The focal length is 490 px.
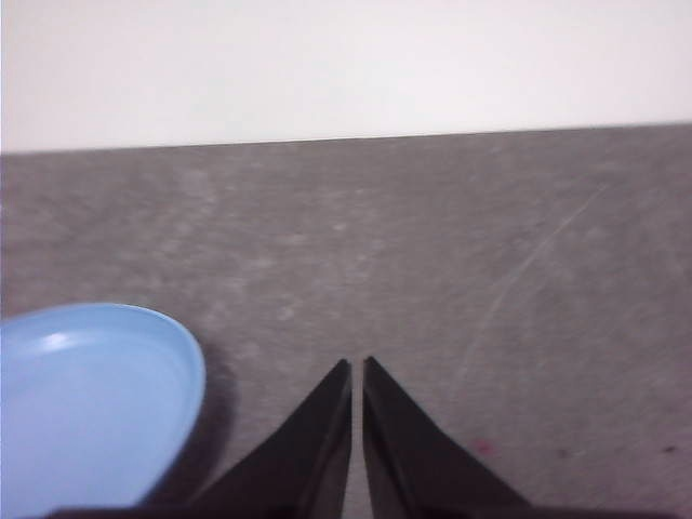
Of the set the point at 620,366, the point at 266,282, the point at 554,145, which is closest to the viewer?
the point at 620,366

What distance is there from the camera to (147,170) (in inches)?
25.65

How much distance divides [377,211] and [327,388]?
1.327ft

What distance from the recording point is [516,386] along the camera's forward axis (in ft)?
0.939

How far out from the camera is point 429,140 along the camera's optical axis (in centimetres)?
68.5

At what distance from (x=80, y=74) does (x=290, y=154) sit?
0.320 m

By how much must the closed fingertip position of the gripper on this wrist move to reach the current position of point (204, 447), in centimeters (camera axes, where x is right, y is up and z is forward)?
(-8.2, -7.3, 14.2)

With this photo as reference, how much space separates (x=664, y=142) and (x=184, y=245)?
58.6 centimetres

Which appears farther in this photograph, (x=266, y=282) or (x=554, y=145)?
(x=554, y=145)

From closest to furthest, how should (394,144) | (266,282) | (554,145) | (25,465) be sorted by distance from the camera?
(25,465)
(266,282)
(554,145)
(394,144)

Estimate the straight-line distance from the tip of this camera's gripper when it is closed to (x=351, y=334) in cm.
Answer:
21.3

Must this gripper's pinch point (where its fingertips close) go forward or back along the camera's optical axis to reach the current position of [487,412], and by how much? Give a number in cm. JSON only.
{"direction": "forward", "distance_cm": 14.8}

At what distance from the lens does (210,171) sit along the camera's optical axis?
632 mm

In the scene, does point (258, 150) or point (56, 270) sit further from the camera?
point (258, 150)

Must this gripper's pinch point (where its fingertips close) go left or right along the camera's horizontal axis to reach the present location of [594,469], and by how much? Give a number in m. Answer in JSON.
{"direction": "right", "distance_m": 0.115}

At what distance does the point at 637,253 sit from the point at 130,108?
26.56 inches

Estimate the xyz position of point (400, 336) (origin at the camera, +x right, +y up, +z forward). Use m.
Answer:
(0.031, -0.054, 0.330)

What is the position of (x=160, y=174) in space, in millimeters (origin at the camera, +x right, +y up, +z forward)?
(-251, 108, 632)

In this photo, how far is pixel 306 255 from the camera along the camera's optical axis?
16.96 inches

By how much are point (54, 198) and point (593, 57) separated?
0.693 m

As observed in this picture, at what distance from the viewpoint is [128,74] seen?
27.05 inches

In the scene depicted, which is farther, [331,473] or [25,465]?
[25,465]

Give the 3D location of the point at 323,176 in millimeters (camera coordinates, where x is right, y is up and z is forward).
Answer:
(-37, 99, 591)

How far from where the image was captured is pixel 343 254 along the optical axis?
0.429 m

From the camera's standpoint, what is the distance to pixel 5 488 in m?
0.242

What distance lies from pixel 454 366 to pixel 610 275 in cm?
16.1

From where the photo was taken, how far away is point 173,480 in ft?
0.818
